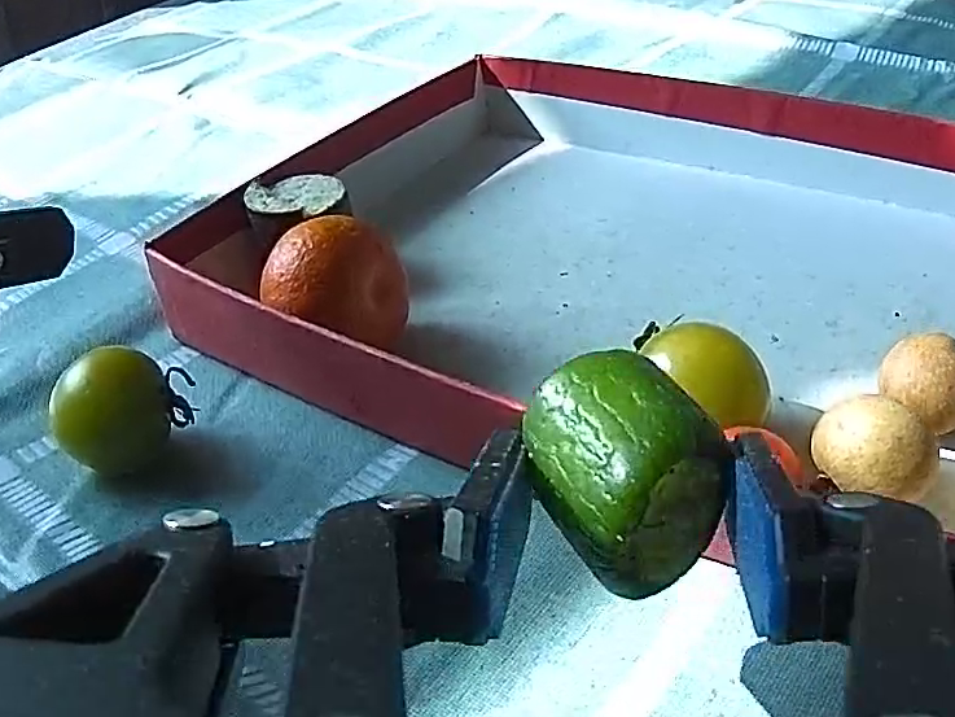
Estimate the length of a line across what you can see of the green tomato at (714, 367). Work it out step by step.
True span ≈ 3.2 cm
Endpoints: (669, 325), (766, 415)
Apparent span = √((766 − 669)² + (415 − 325)²) = 132 px
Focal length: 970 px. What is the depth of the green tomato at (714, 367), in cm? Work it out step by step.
Depth = focal length × true span ÷ apparent span = 970 × 3.2 ÷ 132 = 23.5 cm
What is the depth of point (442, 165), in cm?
39.3
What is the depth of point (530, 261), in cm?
32.5
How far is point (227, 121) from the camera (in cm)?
44.7
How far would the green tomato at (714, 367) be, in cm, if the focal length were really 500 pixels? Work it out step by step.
Depth = focal length × true span ÷ apparent span = 500 × 3.2 ÷ 132 = 12.1 cm
